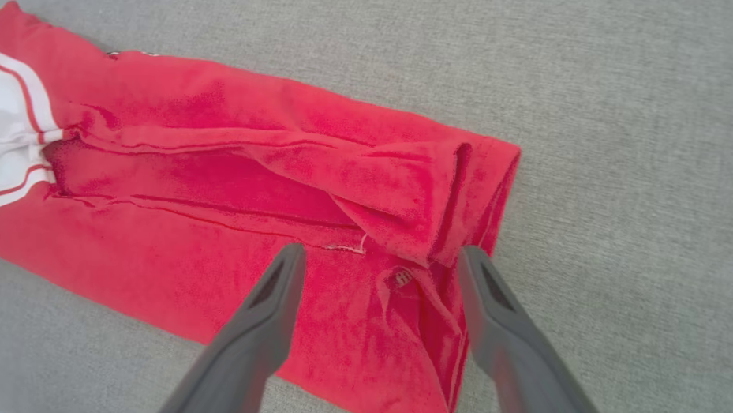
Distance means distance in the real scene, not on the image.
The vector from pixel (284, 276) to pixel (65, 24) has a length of 36 cm.
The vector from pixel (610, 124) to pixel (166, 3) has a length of 31 cm.
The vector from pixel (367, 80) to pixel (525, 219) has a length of 12 cm.
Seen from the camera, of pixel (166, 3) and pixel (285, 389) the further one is pixel (166, 3).
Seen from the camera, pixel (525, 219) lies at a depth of 18 cm.
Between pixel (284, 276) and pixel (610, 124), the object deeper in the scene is pixel (610, 124).
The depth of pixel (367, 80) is 22 cm.
